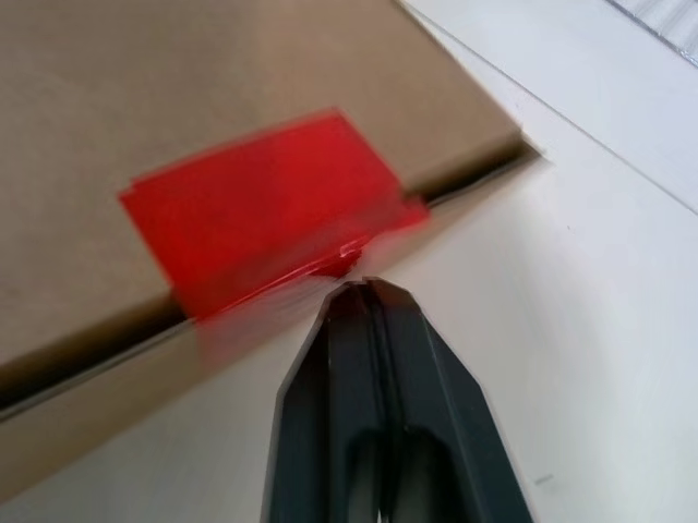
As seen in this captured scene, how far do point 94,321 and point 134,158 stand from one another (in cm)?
3.0

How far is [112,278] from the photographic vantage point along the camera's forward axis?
67 mm

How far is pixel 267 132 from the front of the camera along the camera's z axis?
0.09 metres

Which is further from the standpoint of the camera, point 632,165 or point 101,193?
point 632,165

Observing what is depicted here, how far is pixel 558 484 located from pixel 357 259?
101 millimetres

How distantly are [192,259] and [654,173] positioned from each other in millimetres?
259

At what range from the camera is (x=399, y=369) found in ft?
0.21

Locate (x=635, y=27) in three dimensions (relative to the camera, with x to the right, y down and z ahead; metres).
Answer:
(0.236, -0.182, 0.335)

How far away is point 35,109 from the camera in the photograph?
78 mm

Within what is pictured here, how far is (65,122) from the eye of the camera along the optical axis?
0.08m

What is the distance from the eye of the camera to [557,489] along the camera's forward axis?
12.5 centimetres

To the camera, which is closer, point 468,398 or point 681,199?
point 468,398

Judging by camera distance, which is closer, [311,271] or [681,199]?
[311,271]

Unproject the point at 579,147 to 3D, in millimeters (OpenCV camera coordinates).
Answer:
(127, -58, 223)

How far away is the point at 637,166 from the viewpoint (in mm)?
230

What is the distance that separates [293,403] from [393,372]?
15 mm

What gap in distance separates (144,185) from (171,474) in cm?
6.3

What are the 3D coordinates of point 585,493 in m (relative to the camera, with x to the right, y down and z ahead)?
(0.074, 0.071, 0.127)

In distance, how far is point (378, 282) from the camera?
7.8 cm

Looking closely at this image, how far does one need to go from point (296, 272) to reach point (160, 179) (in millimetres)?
28

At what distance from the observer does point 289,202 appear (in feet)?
0.26
